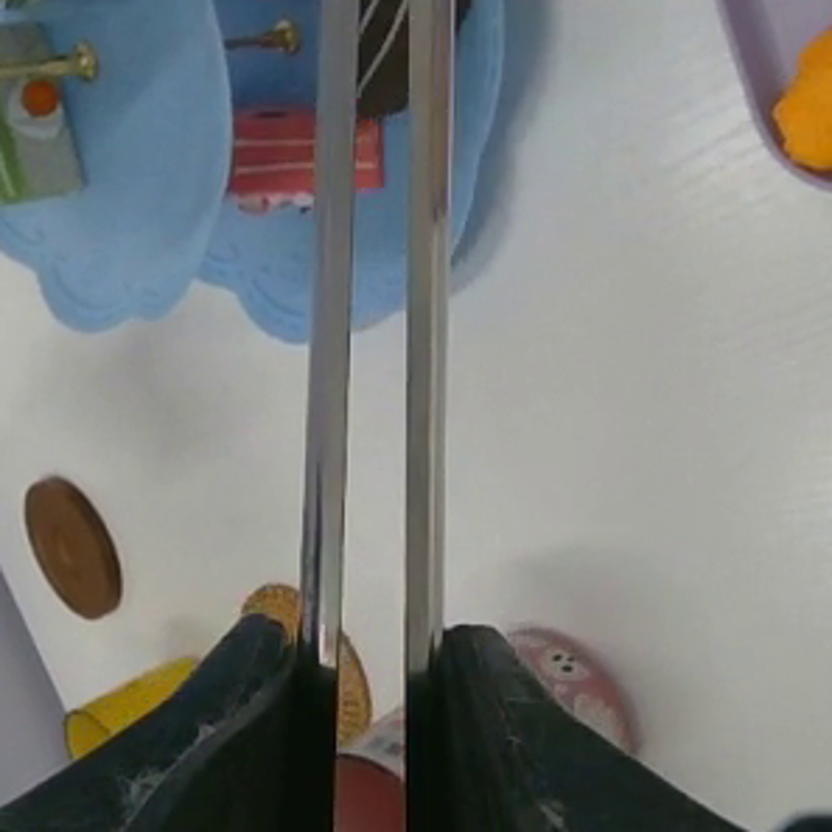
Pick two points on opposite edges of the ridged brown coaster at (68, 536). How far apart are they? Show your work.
True size ~ 10.4 cm
Edge pixels: (40, 481), (105, 612)
Apparent size = sqrt((105 - 40)**2 + (612 - 481)**2) = 146 px
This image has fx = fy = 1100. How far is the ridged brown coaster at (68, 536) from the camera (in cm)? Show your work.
Distance = focal length * true size / apparent size = 1100 * 10.4 / 146 = 78.4 cm
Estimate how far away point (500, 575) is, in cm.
50.4
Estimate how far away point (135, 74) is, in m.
0.39
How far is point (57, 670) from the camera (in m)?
0.92
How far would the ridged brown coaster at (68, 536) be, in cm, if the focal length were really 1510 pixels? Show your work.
Distance = focal length * true size / apparent size = 1510 * 10.4 / 146 = 107.6 cm
